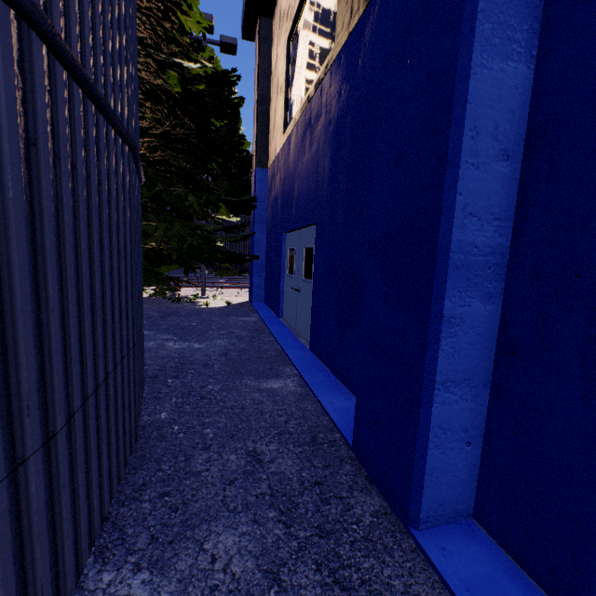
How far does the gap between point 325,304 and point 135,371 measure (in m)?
3.10

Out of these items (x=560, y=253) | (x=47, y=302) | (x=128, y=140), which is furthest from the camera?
(x=128, y=140)

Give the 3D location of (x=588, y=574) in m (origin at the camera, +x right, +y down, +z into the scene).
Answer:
(1.45, 1.38, 1.49)

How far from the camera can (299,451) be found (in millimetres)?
2902

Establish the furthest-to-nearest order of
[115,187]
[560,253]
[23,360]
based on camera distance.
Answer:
[115,187], [560,253], [23,360]

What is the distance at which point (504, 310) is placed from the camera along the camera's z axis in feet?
6.36

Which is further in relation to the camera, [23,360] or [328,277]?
[328,277]

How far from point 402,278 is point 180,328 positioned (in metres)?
6.45

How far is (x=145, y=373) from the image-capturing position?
455 cm

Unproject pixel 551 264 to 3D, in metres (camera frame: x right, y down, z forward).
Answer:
(1.42, -0.18, 1.67)

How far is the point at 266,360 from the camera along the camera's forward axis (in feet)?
17.6

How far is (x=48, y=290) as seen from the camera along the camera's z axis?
1.34 metres

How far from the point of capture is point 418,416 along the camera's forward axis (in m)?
1.98

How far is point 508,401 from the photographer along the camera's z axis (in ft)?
6.23

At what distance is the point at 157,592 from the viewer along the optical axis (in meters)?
1.64

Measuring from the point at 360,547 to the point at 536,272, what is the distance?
80.8 inches

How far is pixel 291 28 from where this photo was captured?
309 inches

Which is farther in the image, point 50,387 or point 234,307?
point 234,307

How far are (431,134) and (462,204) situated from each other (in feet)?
1.68

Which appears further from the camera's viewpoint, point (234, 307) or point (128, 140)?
point (234, 307)

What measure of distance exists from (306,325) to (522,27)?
5.39 meters

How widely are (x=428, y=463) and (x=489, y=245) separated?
4.83 ft

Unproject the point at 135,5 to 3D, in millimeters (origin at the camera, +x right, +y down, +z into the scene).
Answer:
(-1887, -3401, 3461)
